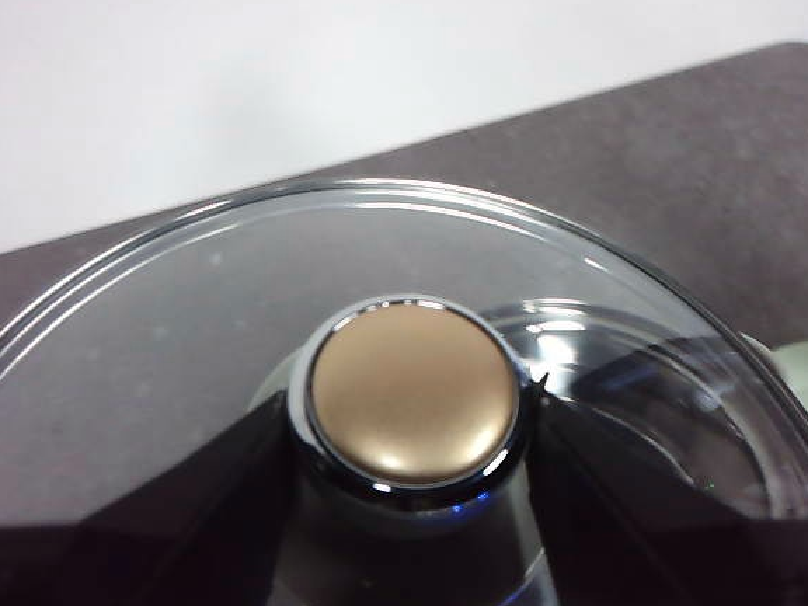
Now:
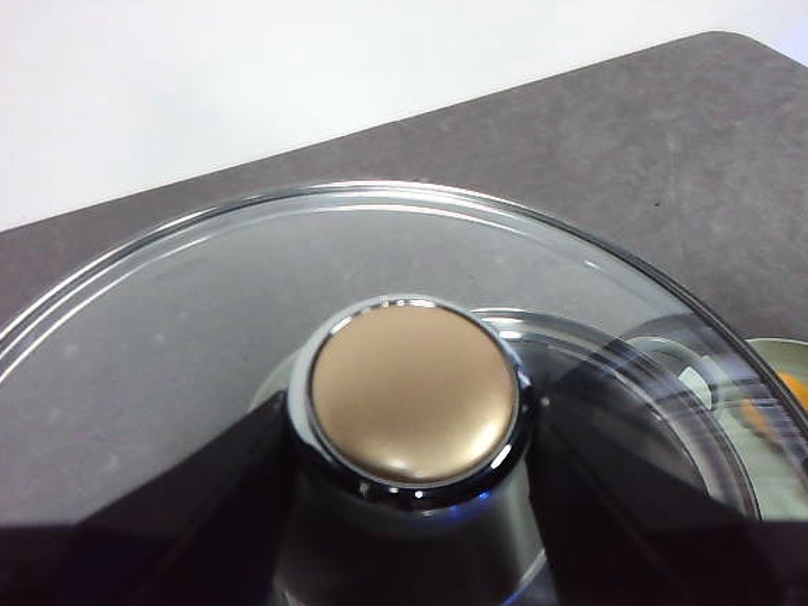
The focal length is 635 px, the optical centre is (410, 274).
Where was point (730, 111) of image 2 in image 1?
[804, 120]
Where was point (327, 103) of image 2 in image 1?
[401, 110]
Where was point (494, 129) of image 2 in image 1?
[562, 136]
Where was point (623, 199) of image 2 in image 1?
[690, 205]
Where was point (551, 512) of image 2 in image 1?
on the gripper
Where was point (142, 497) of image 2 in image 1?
on the gripper
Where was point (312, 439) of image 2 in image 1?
moved
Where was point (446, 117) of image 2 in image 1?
[515, 124]
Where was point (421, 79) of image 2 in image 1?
[492, 88]
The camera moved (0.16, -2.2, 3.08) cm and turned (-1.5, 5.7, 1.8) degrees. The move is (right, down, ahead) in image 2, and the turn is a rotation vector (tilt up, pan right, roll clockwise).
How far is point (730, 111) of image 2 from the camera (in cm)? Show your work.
In image 1: (804, 120)
Lens distortion: small
With the camera's turn undone = (804, 120) rotated by (1.5, -5.7, -1.8) degrees = (719, 100)
Disparity in x = 719 - 730 = -11 px
Pixels from centre = 719 - 410 = 309 px
Depth = (focal length * move right - pixels from centre * move ahead) / disparity = (635 * 0.16 - 309 * 3.08) / (-11) = (101.6 - 951.72) / (-11) = -850.12 / (-11) = 77.3 cm
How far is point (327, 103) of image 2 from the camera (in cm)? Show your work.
In image 1: (401, 110)
Lens distortion: small
With the camera's turn undone = (401, 110) rotated by (1.5, -5.7, -1.8) degrees = (332, 92)
Disparity in y = 92 - 103 = -11 px
Pixels from centre = 92 - 274 = -182 px
Depth = (focal length * move down - pixels from centre * move ahead) / disparity = (635 * (-2.2) - (-182) * 3.08) / (-11) = (-1397 - (-560.56)) / (-11) = -836.44 / (-11) = 76.0 cm
